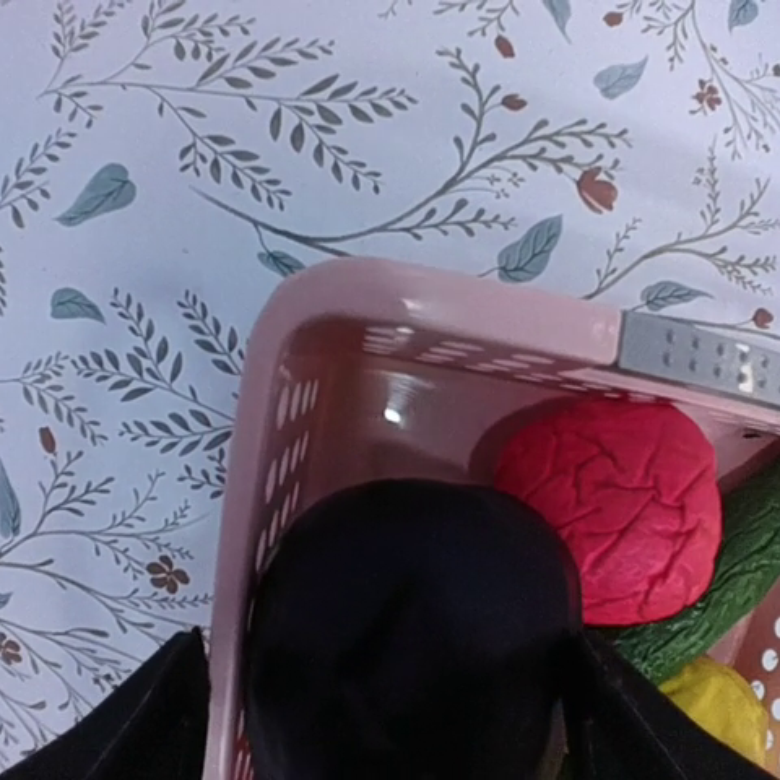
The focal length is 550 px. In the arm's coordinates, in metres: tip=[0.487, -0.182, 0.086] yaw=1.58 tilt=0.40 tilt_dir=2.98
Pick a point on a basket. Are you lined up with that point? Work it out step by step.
Basket: pixel (387, 394)
Where the gripper would land: (386, 662)
Error right in the image ≈ 0.006 m
Error up in the image ≈ 0.044 m
Image right, in the arm's axes = (cos(yaw), sin(yaw)) = (cos(1.58), sin(1.58)) = (-0.009, 1.000)
Image up, in the arm's axes = (-sin(yaw), cos(yaw)) = (-1.000, -0.009)
Move = error right × image right + error up × image up = 0.006 × (-0.009, 1.000) + 0.044 × (-1.000, -0.009) = (-0.044, 0.006) m
Goal = tip + move = (0.487, -0.182) + (-0.044, 0.006) = (0.443, -0.176) m
Length of the move = √((-0.044)² + 0.006²) = 0.044 m
Lined up (within 0.02 m)? 0.044 ≥ 0.02, so no
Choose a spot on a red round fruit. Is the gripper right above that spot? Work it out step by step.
Red round fruit: pixel (619, 472)
Where the gripper would land: (386, 662)
Error right in the image ≈ 0.058 m
Error up in the image ≈ 0.028 m
Image right, in the arm's axes = (cos(yaw), sin(yaw)) = (cos(1.58), sin(1.58)) = (-0.009, 1.000)
Image up, in the arm's axes = (-sin(yaw), cos(yaw)) = (-1.000, -0.009)
Move = error right × image right + error up × image up = 0.058 × (-0.009, 1.000) + 0.028 × (-1.000, -0.009) = (-0.029, 0.058) m
Goal = tip + move = (0.487, -0.182) + (-0.029, 0.058) = (0.458, -0.124) m
Length of the move = √((-0.029)² + 0.058²) = 0.065 m
Lined up (within 0.02 m)? 0.065 ≥ 0.02, so no
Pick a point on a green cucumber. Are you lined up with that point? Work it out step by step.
Green cucumber: pixel (771, 512)
Where the gripper would land: (386, 662)
Error right in the image ≈ 0.132 m
Error up in the image ≈ 0.005 m
Image right, in the arm's axes = (cos(yaw), sin(yaw)) = (cos(1.58), sin(1.58)) = (-0.009, 1.000)
Image up, in the arm's axes = (-sin(yaw), cos(yaw)) = (-1.000, -0.009)
Move = error right × image right + error up × image up = 0.132 × (-0.009, 1.000) + 0.005 × (-1.000, -0.009) = (-0.006, 0.132) m
Goal = tip + move = (0.487, -0.182) + (-0.006, 0.132) = (0.481, -0.050) m
Length of the move = √((-0.006)² + 0.132²) = 0.132 m
Lined up (within 0.02 m)? 0.132 ≥ 0.02, so no
